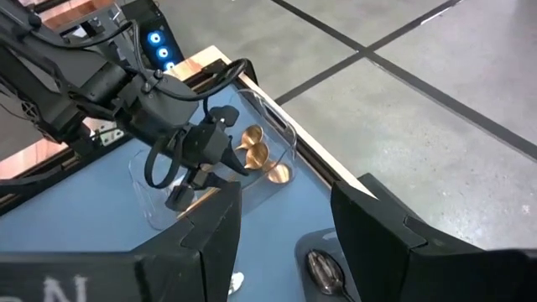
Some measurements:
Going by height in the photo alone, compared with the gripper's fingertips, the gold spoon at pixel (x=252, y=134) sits higher.
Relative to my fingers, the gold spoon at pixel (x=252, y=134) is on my left.
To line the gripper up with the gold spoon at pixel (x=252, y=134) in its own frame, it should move 3.9 centimetres left and 10.8 centimetres down.
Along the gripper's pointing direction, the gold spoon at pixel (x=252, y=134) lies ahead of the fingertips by 41.8 centimetres.
